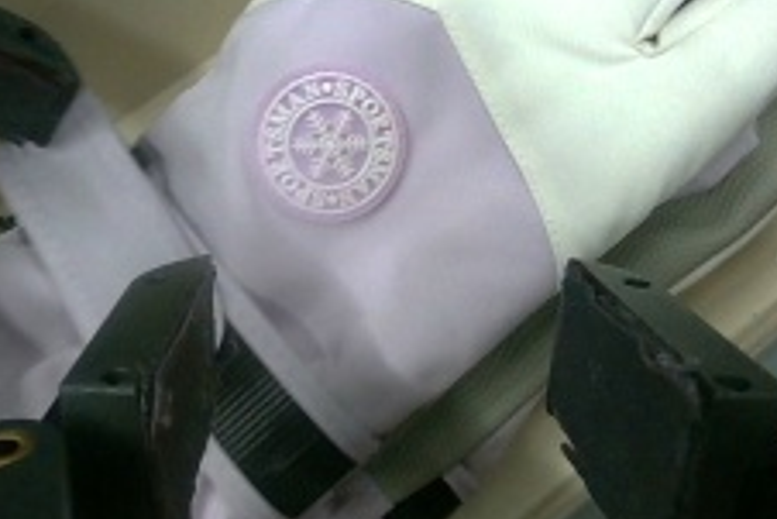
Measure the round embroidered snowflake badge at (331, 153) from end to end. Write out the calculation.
Real size ≈ 2.7 cm
Edges: (331, 73), (331, 218)
Apparent size = 218 − 73 = 145 px
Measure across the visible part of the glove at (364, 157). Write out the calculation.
Real size ≈ 8.3 cm
Edges: (245, 16), (509, 329)
Apparent size = √((509 − 245)² + (329 − 16)²) = 409 px
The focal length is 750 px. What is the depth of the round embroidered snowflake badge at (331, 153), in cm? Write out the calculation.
Depth = focal length × real size / apparent size = 750 × 2.7 / 145 = 14.0 cm
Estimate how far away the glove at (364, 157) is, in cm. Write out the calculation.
Depth = focal length × real size / apparent size = 750 × 8.3 / 409 = 15.2 cm
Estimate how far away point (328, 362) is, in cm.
13.7
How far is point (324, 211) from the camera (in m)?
0.144
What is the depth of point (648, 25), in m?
0.138
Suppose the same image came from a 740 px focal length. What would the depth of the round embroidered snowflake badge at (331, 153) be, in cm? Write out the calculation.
Depth = focal length × real size / apparent size = 740 × 2.7 / 145 = 13.8 cm
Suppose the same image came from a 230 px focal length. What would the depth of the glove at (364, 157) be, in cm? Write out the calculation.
Depth = focal length × real size / apparent size = 230 × 8.3 / 409 = 4.7 cm
